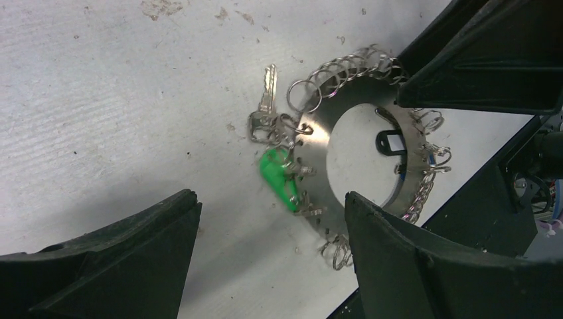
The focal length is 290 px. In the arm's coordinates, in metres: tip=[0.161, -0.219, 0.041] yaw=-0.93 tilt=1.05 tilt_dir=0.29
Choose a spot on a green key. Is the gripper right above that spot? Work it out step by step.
Green key: at (272, 165)
Going straight down, the gripper lands at: (244, 193)
Gap right in the image ~ 0.018 m
Gap up in the image ~ 0.018 m
Image right, in the arm's axes = (cos(yaw), sin(yaw)) = (cos(-0.93), sin(-0.93)) = (0.598, -0.802)
Image up, in the arm's axes = (-sin(yaw), cos(yaw)) = (0.802, 0.598)
Move = gap right * image right + gap up * image up = 0.018 * (0.598, -0.802) + 0.018 * (0.802, 0.598) = (0.025, -0.004) m
Target = tip + move = (0.161, -0.219) + (0.025, -0.004) = (0.186, -0.223) m
Length of the move = sqrt(0.025**2 + (-0.004)**2) = 0.025 m
Lined up (within 0.02 m)? 0.025 >= 0.02, so no
